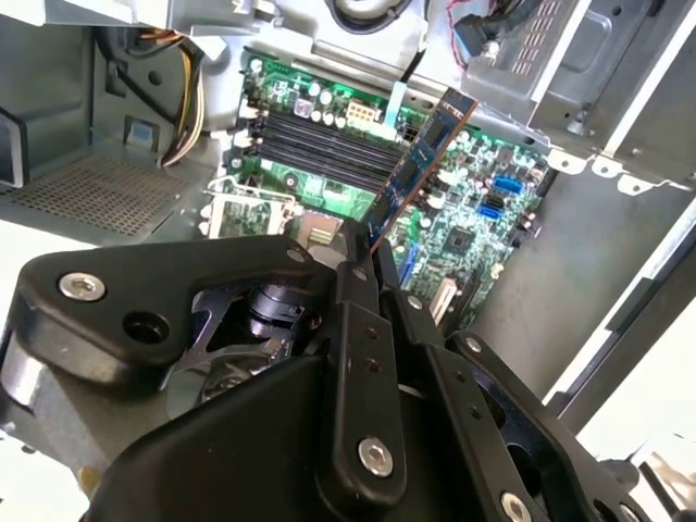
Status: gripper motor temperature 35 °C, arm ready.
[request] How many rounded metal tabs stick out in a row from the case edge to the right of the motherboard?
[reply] There are three rounded metal tabs.
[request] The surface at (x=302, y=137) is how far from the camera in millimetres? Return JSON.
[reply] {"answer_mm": 315}
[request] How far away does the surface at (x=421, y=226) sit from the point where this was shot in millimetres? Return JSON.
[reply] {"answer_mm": 353}
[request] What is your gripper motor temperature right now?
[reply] My gripper motor temperature is 35 °C.
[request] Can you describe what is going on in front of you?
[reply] I am looking into an open metal computer case with a motherboard mounted inside and some cables to the side. My black gripper is holding a long, thin memory module over the board.
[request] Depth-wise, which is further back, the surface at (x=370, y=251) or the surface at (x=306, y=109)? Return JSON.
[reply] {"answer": "surface at (x=306, y=109)"}
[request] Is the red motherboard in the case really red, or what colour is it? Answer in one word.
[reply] Green
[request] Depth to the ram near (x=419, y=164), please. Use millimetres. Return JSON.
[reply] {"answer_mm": 144}
